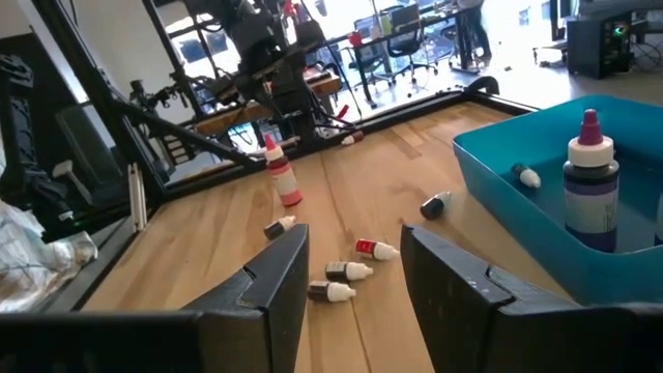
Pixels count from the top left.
Operator: With the white cap at (339, 291) as the goal, is the required motion of the bottle at (593, 166) to the left or to the right in the image?
Robot: left
Operator: Hey, if I want the gripper to line up with the white cap at (339, 291), should it head down or up in the picture?
Robot: down
Operator: quick one: in the image, would the bottle at (593, 166) go down or up to get to the white cap at (339, 291)?
Robot: down
Operator: Say the robot moves its gripper 0.06 m forward in the direction it's pointing. Would the fingertips end up short of where they'd be level with the bottle at (593, 166)?
Robot: yes
